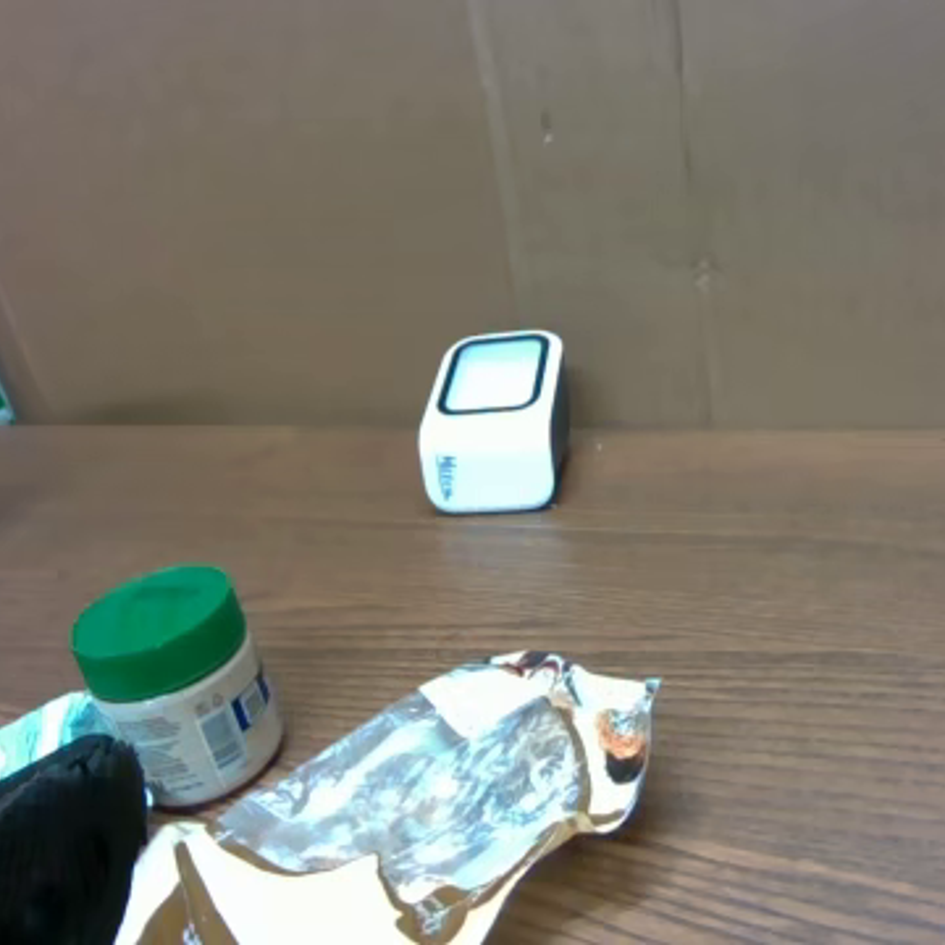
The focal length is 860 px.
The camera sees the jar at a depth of thirty-three centimetres.
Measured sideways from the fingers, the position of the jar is fifteen centimetres left.
